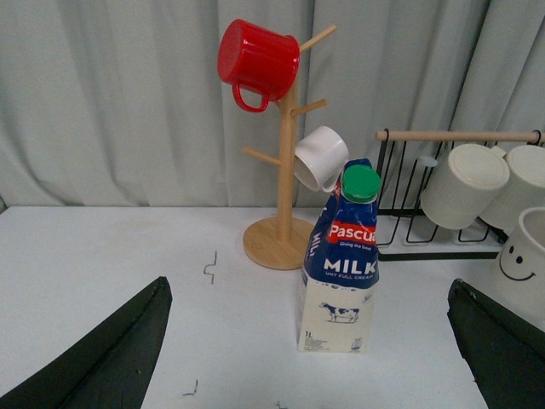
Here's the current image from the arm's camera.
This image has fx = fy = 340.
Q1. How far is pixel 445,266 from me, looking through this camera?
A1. Around 50.2 centimetres.

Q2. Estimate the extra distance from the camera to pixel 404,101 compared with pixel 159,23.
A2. About 8.8 centimetres.

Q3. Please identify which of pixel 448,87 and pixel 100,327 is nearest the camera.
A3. It looks like pixel 100,327 is nearer.

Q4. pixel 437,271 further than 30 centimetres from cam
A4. Yes.

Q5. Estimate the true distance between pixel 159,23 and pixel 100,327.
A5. Looks like 45.2 centimetres.

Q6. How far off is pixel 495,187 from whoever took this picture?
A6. That's 40.7 centimetres.

